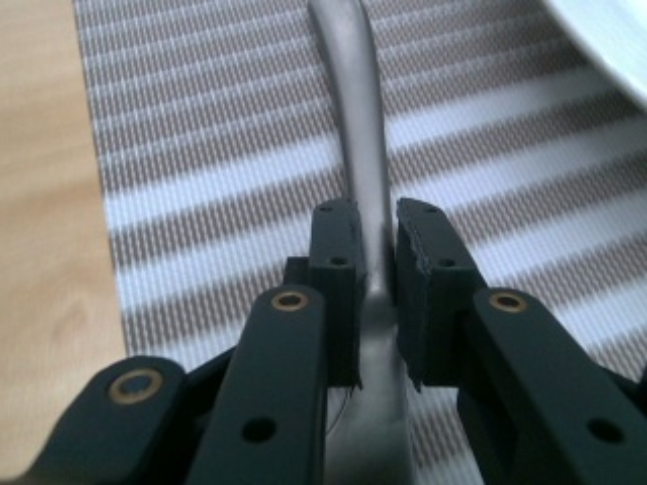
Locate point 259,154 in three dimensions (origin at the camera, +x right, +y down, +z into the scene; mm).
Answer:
(-18, -25, 127)

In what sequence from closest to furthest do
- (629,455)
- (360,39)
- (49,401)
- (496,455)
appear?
(629,455), (496,455), (49,401), (360,39)

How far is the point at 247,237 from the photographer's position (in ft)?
0.38

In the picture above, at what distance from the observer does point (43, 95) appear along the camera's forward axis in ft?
0.45

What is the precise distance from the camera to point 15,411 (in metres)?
0.10

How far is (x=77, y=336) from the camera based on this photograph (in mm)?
109

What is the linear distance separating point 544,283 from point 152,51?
13.7 cm

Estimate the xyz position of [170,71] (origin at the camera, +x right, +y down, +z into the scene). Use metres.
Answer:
(-0.047, -0.053, 0.139)

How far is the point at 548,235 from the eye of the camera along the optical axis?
0.12 m

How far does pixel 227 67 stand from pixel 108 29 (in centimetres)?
4.4

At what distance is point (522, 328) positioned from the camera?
6.5cm

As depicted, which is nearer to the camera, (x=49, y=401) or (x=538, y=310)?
(x=538, y=310)

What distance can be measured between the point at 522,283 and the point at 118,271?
10.4cm

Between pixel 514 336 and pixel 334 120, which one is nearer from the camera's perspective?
pixel 514 336

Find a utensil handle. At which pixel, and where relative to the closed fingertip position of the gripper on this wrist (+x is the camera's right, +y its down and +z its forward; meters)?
(354, 112), offset (-0.002, -0.031, 0.011)

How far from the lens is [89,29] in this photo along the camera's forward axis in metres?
0.15

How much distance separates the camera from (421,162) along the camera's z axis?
125 mm

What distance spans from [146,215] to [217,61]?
0.06 meters
